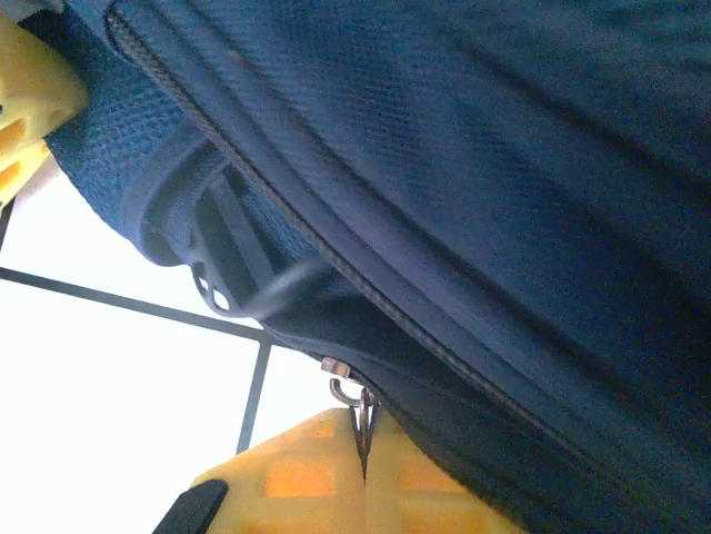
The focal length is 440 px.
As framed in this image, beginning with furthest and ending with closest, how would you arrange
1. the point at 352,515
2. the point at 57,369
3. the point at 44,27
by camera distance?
the point at 57,369 → the point at 44,27 → the point at 352,515

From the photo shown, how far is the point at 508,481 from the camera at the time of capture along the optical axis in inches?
2.43

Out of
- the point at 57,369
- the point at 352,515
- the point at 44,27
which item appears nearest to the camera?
the point at 352,515

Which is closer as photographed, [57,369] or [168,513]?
[168,513]

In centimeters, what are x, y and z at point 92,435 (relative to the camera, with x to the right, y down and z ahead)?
(-7.8, 4.9, 12.9)

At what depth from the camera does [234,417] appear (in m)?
0.122

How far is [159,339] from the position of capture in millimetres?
129

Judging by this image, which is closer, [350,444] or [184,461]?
[350,444]

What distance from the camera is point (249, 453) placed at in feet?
0.234

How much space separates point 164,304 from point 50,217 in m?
0.052

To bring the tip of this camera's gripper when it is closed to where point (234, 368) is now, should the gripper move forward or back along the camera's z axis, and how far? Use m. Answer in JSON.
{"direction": "forward", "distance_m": 0.031}

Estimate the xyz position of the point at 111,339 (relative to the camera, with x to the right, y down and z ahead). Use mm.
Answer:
(-74, 21, 132)

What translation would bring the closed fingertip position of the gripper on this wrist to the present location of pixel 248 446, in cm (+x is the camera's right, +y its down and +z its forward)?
(-3.2, 1.4, 2.8)

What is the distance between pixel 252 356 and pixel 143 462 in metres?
0.045

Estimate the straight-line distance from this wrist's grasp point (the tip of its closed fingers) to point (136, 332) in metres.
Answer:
0.079

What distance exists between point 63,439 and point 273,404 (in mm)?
68

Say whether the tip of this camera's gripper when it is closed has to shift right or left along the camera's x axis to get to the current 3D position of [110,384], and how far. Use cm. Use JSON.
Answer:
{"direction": "left", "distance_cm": 7.5}

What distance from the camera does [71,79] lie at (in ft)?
0.366

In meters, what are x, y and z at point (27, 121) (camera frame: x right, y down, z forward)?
(-0.077, -0.035, 0.102)

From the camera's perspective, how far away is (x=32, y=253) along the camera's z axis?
141 mm

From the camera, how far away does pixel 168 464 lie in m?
0.124

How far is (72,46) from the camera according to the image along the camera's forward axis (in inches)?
4.44

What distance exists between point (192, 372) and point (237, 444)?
24 millimetres

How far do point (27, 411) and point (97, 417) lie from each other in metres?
0.025

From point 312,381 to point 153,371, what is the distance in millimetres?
48

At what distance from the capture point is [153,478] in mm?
124
